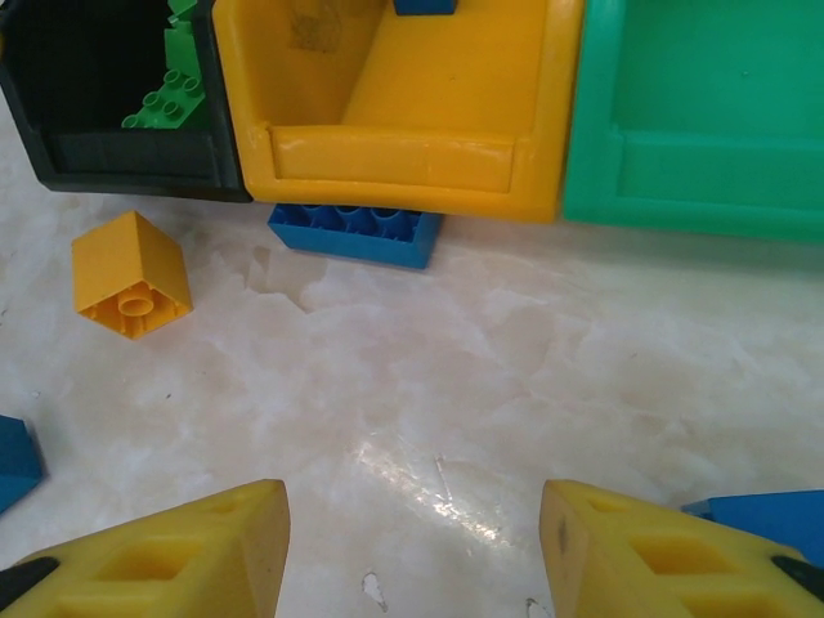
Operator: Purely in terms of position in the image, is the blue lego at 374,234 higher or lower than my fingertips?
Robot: higher
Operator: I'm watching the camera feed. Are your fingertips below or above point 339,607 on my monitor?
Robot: above
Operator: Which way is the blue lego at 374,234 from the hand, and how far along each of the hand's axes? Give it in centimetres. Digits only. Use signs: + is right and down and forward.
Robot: [-1.5, -1.3, 12.6]
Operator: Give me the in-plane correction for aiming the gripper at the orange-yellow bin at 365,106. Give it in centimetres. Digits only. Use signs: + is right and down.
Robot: [-2.3, -5.7]
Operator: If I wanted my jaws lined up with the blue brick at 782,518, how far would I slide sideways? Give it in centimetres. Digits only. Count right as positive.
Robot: 8.5
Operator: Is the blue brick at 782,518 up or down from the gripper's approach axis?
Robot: down
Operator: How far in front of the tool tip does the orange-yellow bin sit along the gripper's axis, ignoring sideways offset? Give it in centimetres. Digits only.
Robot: 19.4
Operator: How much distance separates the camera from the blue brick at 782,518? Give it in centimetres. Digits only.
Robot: 11.6
